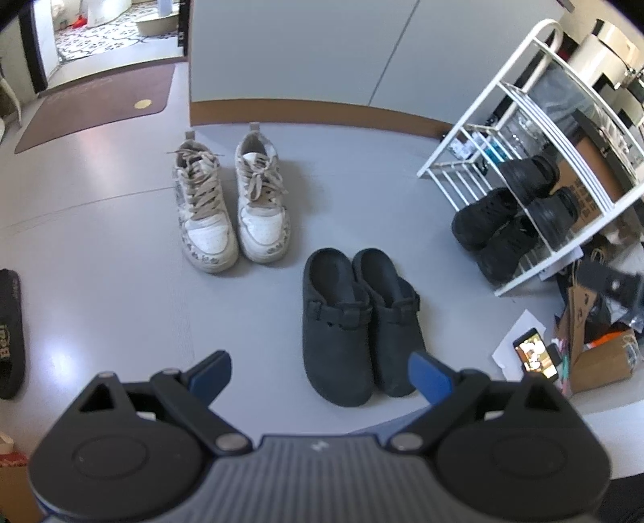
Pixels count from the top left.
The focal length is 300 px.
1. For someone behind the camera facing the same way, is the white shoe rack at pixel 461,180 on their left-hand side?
no
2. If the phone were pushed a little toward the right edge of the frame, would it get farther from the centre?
yes
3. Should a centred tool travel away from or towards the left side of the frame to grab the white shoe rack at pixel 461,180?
away from
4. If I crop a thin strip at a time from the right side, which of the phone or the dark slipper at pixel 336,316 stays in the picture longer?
the dark slipper
